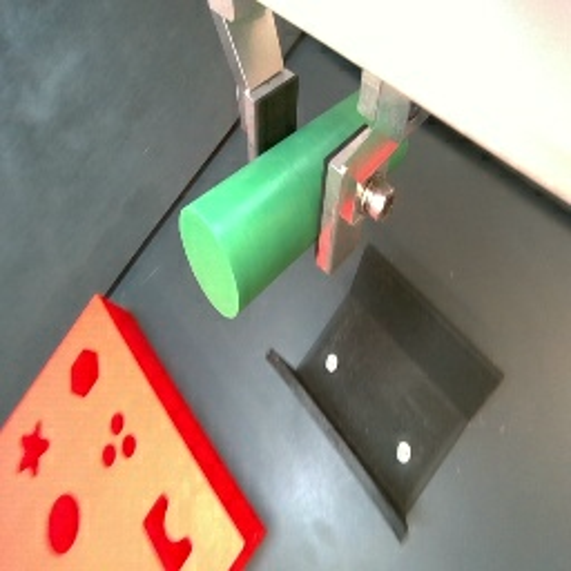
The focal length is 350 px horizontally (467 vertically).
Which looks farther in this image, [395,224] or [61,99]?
[61,99]

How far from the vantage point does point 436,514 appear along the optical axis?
0.838 ft

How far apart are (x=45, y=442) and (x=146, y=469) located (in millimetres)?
118

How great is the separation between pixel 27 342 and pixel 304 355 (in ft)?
1.009

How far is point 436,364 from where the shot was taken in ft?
0.872

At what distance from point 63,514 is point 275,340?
0.700 feet

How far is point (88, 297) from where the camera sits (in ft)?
1.286

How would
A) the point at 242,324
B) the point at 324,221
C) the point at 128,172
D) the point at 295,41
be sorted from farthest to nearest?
the point at 295,41 → the point at 128,172 → the point at 242,324 → the point at 324,221

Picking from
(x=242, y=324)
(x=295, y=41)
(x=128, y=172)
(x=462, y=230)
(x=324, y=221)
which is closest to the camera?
(x=324, y=221)

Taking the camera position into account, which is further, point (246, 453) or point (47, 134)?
point (47, 134)

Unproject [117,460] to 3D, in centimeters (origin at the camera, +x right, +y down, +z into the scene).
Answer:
(-13.5, 10.8, 29.0)

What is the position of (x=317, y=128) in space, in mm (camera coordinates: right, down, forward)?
(16, -50, 144)

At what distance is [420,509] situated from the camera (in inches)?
10.21

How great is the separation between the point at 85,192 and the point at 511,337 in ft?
1.356

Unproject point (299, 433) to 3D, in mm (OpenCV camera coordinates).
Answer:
(18, 94, 300)

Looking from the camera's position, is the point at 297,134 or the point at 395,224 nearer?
the point at 297,134

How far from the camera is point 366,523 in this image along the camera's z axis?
0.879 feet

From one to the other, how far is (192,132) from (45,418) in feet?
0.858

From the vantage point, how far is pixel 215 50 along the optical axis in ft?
1.240

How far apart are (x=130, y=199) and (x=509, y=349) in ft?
1.238

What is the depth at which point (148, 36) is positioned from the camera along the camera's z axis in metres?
0.357

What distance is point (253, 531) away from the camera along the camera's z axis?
0.873 feet

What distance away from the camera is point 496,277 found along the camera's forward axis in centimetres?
28.3
